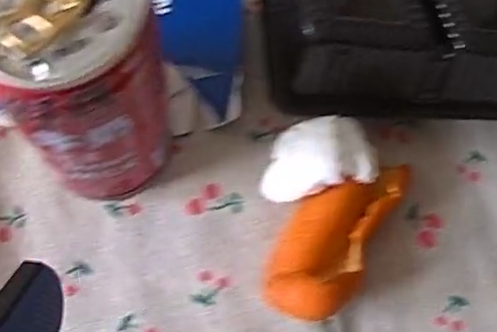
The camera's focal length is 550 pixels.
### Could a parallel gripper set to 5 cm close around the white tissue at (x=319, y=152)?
Yes.

